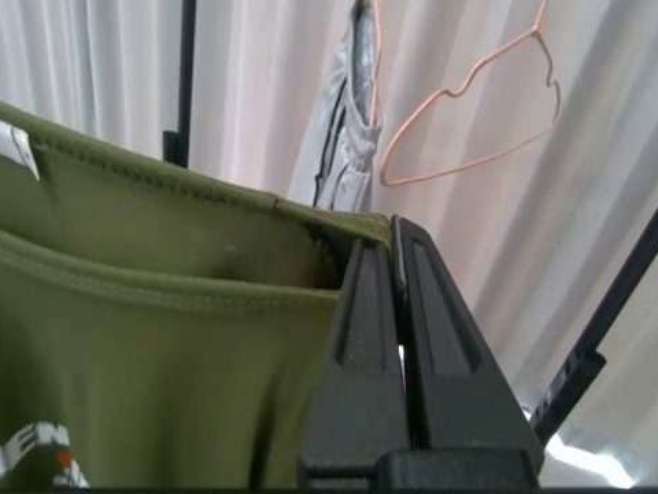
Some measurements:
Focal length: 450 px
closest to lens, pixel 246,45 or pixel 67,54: pixel 246,45
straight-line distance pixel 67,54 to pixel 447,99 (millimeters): 1542
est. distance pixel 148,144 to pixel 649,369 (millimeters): 1759
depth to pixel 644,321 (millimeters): 984
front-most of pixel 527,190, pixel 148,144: pixel 527,190
